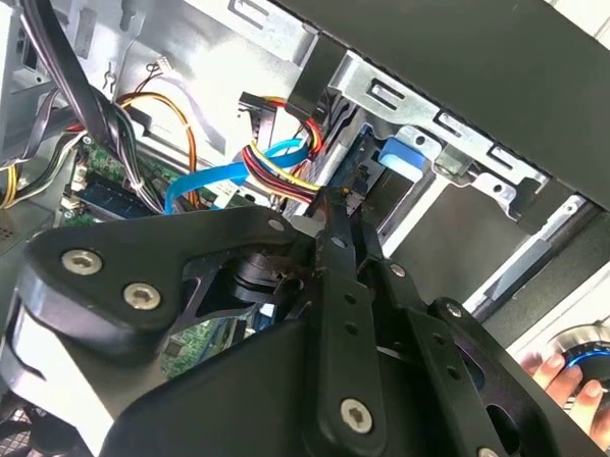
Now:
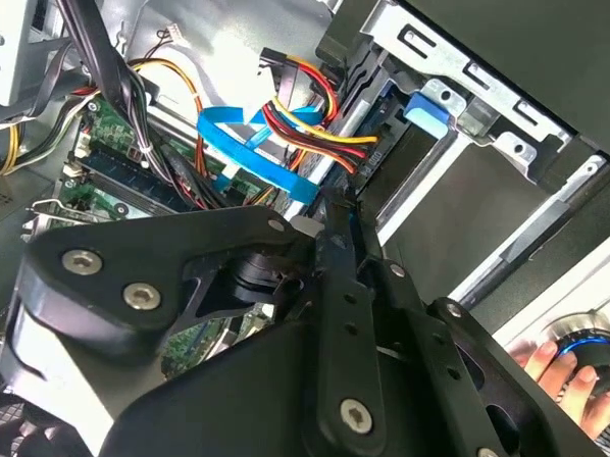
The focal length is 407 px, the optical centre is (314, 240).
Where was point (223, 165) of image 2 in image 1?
[216, 195]
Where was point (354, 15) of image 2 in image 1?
[321, 70]
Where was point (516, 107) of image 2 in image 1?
[490, 152]
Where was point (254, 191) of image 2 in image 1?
hidden
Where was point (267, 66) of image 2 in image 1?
[246, 110]
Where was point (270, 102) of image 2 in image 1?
[248, 146]
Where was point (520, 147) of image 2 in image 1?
[499, 187]
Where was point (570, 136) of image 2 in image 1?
[547, 178]
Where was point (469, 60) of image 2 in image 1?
[439, 110]
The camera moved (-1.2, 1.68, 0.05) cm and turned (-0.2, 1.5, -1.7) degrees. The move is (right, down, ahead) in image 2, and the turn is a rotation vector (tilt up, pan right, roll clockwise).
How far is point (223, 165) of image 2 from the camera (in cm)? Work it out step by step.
Match in image 1: (216, 195)
Lens distortion: small
Corrected for the turn = (216, 195) rotated by (0.2, -1.5, 1.7) degrees = (206, 190)
Disparity in y = 190 - 165 = 25 px
Pixels from centre = 190 - 240 = -50 px
Depth = (focal length × move down - pixels from centre × move ahead) / disparity = (407 × 1.68 - (-50) × 0.05) / 25 = (683.76 - (-2.5)) / 25 = 686.26 / 25 = 27.5 cm
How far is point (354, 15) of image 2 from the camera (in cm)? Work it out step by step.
Match in image 1: (321, 70)
Lens distortion: small
Corrected for the turn = (321, 70) rotated by (0.2, -1.5, 1.7) degrees = (315, 69)
Disparity in y = 69 - 15 = 54 px
Pixels from centre = 69 - 240 = -171 px
Depth = (focal length × move down - pixels from centre × move ahead) / disparity = (407 × 1.68 - (-171) × 0.05) / 54 = (683.76 - (-8.55)) / 54 = 692.31 / 54 = 12.8 cm
